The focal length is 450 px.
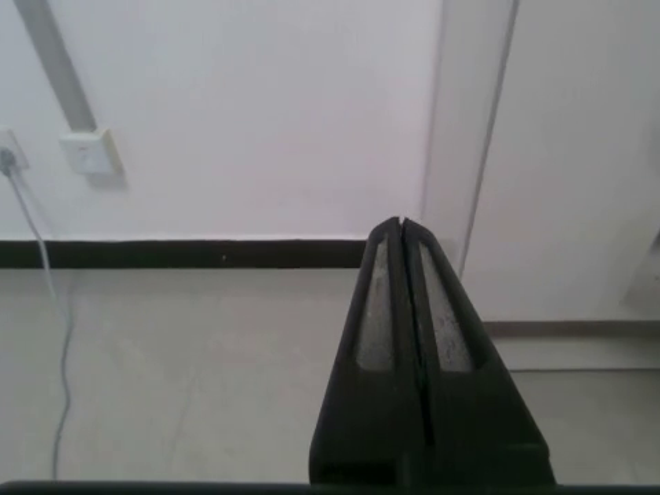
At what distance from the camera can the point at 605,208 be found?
49.5cm

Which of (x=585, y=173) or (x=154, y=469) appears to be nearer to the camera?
(x=585, y=173)

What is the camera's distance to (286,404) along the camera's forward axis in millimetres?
691

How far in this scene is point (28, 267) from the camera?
0.895m

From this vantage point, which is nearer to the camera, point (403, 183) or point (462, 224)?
point (462, 224)

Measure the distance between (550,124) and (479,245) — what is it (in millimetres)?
162

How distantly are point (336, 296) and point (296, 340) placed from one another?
11.7 cm

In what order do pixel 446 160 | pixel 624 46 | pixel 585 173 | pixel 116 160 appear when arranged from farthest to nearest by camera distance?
pixel 116 160 > pixel 446 160 > pixel 585 173 > pixel 624 46

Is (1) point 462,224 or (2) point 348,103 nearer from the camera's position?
(1) point 462,224

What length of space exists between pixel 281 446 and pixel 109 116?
1.851 feet

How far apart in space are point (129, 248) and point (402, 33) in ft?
2.006

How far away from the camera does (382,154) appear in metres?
0.742

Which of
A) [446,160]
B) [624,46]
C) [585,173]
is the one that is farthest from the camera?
[446,160]

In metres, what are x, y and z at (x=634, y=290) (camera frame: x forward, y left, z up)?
(0.655, -0.472, -0.067)

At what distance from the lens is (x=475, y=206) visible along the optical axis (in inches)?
19.50

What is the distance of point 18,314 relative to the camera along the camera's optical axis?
83.1 cm

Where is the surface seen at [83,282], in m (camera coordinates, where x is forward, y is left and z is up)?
(0.876, 0.467, -0.067)

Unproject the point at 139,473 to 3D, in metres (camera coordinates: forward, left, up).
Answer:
(0.608, 0.255, -0.303)

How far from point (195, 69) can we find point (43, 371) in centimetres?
54.0

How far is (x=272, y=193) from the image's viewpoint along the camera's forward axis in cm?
79.3

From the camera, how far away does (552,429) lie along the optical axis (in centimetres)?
64.7

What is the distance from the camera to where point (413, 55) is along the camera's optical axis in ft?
2.108

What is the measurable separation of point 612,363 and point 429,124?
0.514m
